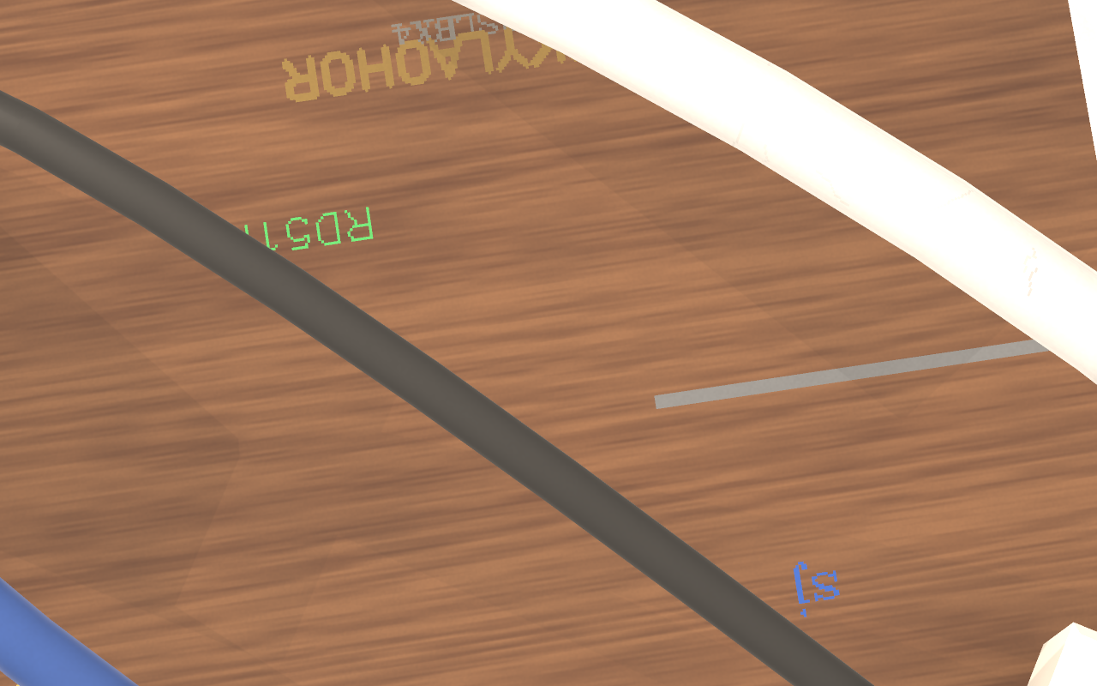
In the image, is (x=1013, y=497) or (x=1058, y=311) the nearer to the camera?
(x=1058, y=311)

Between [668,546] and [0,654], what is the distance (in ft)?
0.354

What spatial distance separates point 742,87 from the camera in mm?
552

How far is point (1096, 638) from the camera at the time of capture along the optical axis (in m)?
0.797

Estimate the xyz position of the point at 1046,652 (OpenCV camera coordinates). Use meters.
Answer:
(0.107, 0.067, 0.831)

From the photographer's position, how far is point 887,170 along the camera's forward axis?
0.551 meters

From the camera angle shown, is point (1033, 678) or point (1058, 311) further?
point (1033, 678)

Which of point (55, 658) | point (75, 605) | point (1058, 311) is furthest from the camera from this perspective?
point (75, 605)

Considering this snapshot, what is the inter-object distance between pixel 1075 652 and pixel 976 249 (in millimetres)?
261

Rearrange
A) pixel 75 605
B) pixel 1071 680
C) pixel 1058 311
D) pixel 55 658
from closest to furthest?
pixel 1058 311 < pixel 55 658 < pixel 1071 680 < pixel 75 605

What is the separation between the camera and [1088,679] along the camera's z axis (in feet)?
2.609

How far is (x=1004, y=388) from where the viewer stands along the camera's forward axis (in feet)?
2.811

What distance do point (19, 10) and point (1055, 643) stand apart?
0.270 meters

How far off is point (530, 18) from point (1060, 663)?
28.4 centimetres

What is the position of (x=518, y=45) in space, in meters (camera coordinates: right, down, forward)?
(-0.007, -0.067, 0.870)

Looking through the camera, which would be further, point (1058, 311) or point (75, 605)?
point (75, 605)

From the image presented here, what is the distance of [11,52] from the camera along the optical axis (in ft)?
2.850

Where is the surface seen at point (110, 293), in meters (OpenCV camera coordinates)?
(-0.097, -0.011, 0.859)

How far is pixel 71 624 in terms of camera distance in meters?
0.846

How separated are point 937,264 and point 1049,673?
0.268m

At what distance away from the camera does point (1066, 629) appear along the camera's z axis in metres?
0.807

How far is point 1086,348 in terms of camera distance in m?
0.554

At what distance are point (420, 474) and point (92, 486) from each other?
0.237 feet
